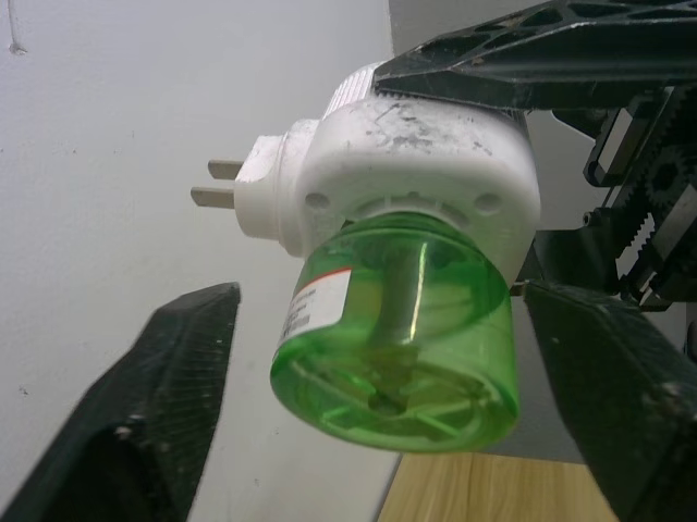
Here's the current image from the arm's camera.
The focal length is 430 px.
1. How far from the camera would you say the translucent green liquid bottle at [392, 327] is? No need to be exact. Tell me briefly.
Approximately 7 centimeters.
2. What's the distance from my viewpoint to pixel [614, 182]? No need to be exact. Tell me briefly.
Close to 13 centimeters.
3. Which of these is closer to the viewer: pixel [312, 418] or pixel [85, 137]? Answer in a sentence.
Pixel [312, 418] is nearer the lens.
